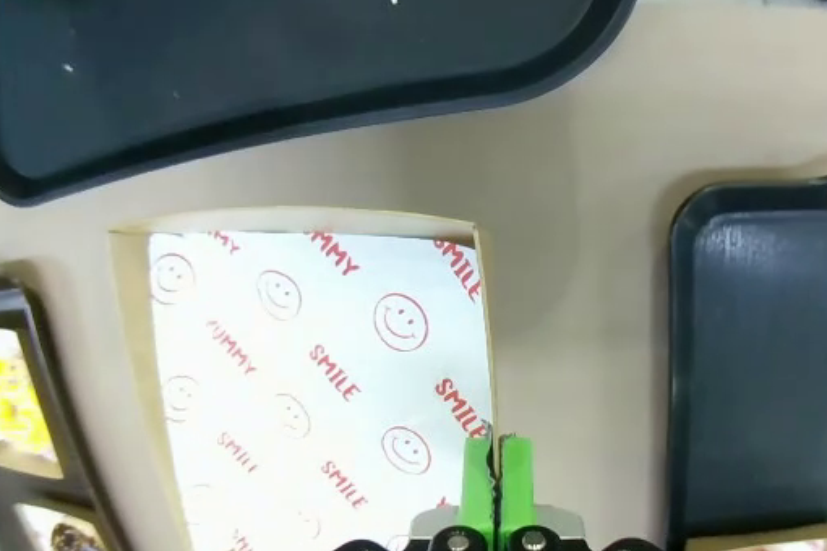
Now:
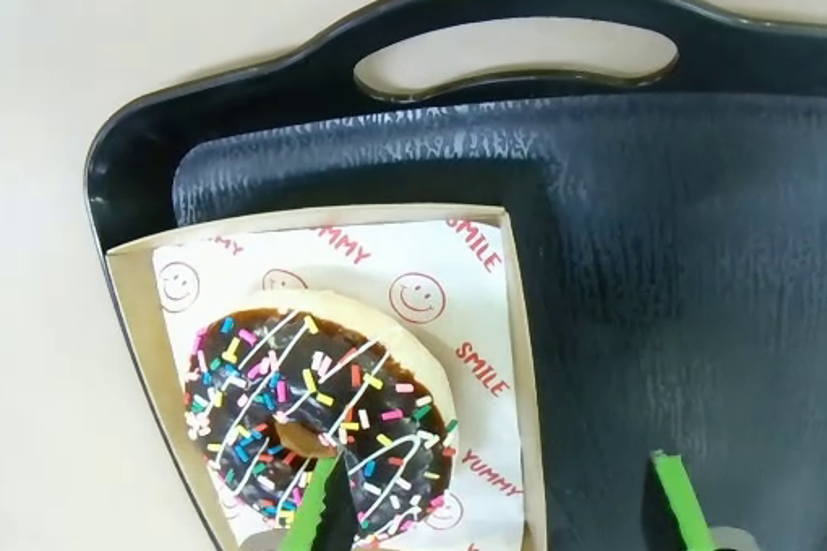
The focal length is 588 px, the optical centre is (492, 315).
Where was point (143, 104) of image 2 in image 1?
[725, 189]
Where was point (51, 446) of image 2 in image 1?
[458, 446]
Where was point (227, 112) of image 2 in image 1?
[761, 202]
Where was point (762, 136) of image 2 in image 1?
out of view
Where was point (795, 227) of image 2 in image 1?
out of view
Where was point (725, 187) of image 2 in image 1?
out of view
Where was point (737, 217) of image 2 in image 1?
out of view
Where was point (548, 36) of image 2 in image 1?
out of view
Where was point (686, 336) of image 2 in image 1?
out of view
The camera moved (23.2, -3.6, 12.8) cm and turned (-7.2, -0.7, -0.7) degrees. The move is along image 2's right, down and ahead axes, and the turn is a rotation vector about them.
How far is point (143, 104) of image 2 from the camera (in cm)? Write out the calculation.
Match in image 1: (725, 189)
Lens distortion: too large to triangulate
Estimated depth: about 14.8 cm
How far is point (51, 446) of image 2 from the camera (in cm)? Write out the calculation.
Match in image 1: (458, 446)
Lens distortion: too large to triangulate
Estimated depth: about 26.1 cm
